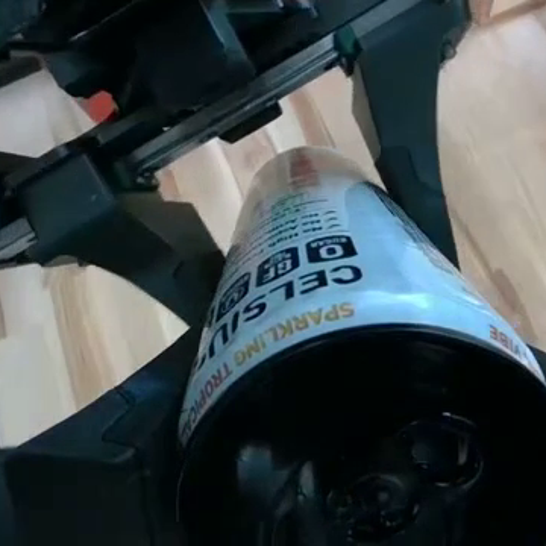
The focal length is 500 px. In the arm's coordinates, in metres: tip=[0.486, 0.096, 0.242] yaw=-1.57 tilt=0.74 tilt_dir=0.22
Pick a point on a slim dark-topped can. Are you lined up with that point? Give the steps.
Slim dark-topped can: pixel (372, 434)
Where the gripper would land, going straight down: (364, 352)
Error right in the image ~ 0.004 m
Error up in the image ~ -0.018 m
Image right, in the arm's axes = (cos(yaw), sin(yaw)) = (cos(-1.57), sin(-1.57)) = (0.001, -1.000)
Image up, in the arm's axes = (-sin(yaw), cos(yaw)) = (1.000, 0.001)
Move = error right * image right + error up * image up = 0.004 * (0.001, -1.000) + (-0.018) * (1.000, 0.001) = (-0.018, -0.004) m
Target = tip + move = (0.486, 0.096) + (-0.018, -0.004) = (0.468, 0.092) m
Length of the move = sqrt((-0.018)**2 + (-0.004)**2) = 0.018 m
Lined up (within 0.02 m)? 0.018 < 0.02, so yes
